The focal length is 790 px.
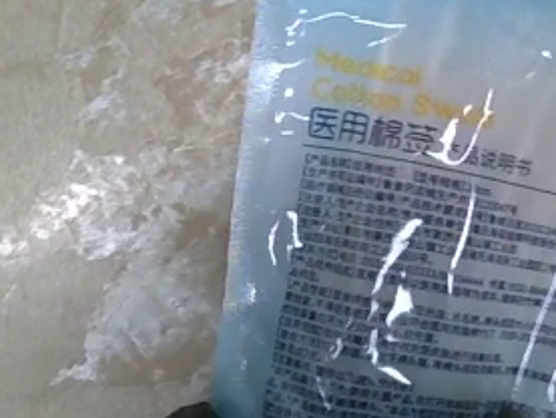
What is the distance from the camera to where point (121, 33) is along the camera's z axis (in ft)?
0.493

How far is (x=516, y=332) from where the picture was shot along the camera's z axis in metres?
0.136

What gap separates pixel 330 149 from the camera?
0.463 feet

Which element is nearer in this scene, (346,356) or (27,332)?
(346,356)

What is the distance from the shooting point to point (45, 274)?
0.510 feet

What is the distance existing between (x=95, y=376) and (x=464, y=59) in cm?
9.3

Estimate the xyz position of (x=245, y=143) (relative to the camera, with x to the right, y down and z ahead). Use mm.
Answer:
(-5, -12, 150)

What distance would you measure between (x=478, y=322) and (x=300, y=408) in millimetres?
35

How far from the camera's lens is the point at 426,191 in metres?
0.137

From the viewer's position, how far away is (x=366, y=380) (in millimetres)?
136

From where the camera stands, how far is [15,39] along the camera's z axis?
0.152 meters

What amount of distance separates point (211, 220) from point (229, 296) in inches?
0.60

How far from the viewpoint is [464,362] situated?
0.135 metres

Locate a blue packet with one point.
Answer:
(486, 210)

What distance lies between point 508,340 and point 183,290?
62 millimetres

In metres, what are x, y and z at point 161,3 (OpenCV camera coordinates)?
(-0.020, -0.036, 0.149)

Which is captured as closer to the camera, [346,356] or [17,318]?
[346,356]
